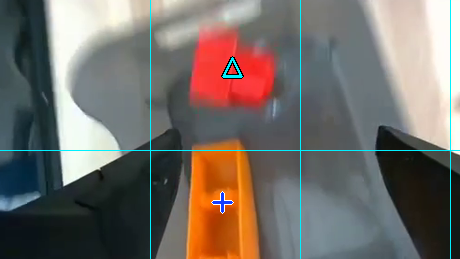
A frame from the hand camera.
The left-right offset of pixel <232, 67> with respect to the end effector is 1 in to the left.
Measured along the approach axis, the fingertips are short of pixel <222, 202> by 2 in.
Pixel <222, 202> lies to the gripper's left.
